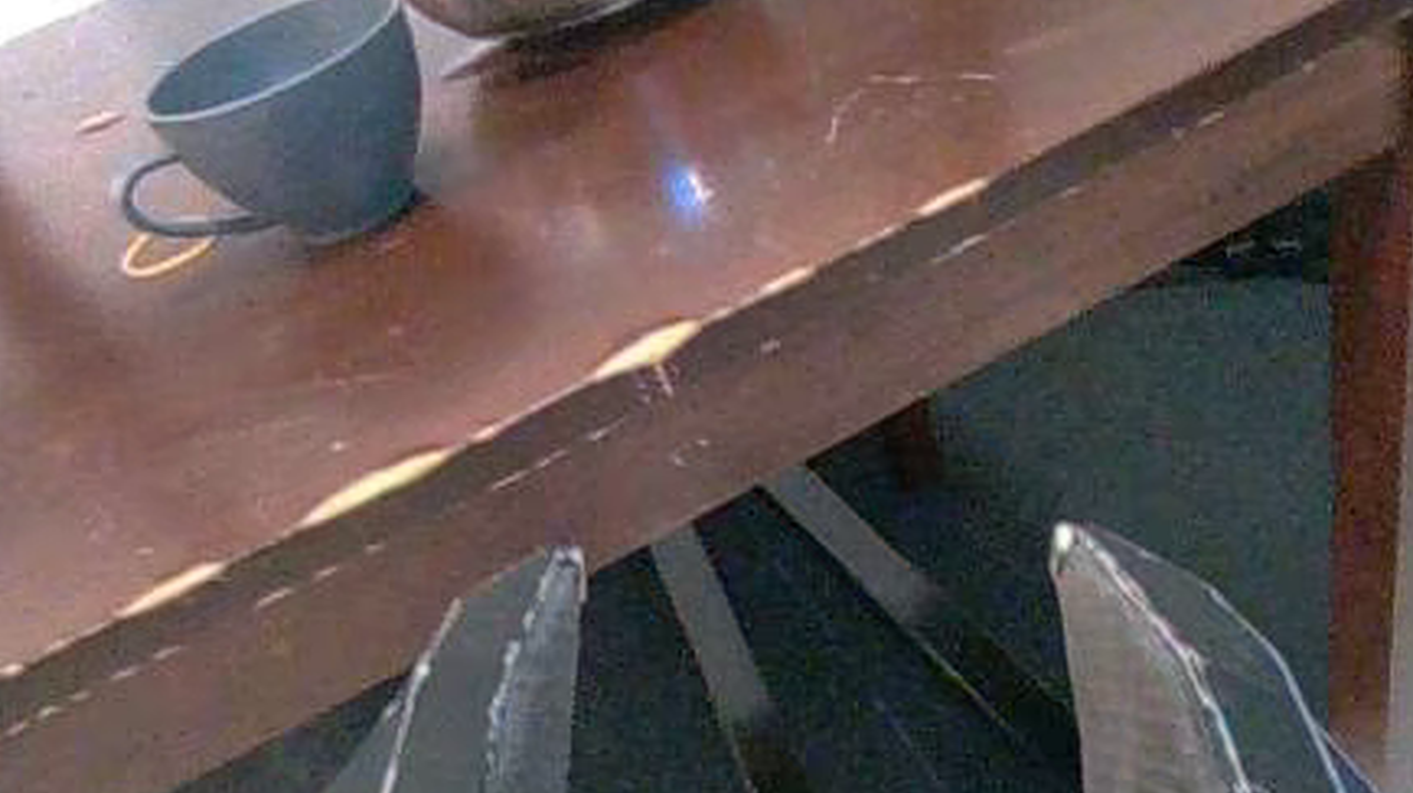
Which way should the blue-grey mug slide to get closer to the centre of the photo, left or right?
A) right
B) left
A) right
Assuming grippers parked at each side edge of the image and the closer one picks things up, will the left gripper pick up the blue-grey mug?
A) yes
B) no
A) yes
